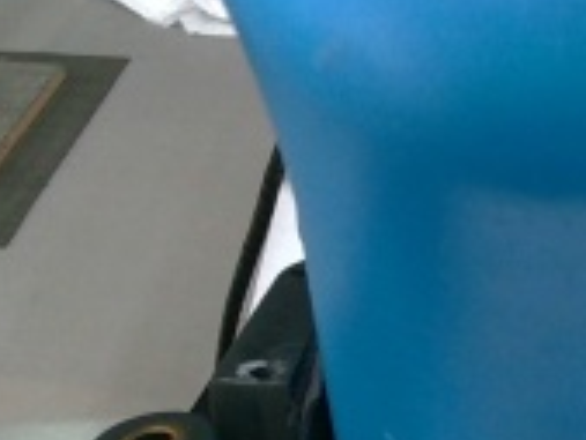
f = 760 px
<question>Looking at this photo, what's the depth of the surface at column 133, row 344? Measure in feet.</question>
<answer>4</answer>
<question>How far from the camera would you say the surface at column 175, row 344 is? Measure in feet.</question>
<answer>4</answer>
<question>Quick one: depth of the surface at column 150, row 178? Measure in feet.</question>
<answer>5</answer>
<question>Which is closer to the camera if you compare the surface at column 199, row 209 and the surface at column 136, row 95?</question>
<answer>surface at column 199, row 209</answer>
